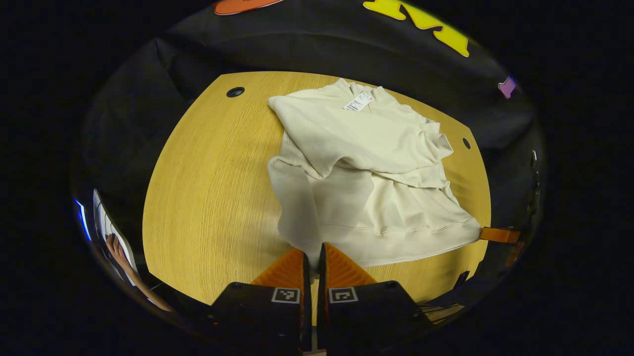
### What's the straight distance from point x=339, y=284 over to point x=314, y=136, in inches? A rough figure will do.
8

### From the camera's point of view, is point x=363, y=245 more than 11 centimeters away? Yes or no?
yes

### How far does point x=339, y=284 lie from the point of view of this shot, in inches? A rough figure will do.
3

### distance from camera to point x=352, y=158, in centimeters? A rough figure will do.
21

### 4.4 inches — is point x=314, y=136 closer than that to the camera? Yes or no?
no

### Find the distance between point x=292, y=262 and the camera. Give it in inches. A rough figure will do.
5

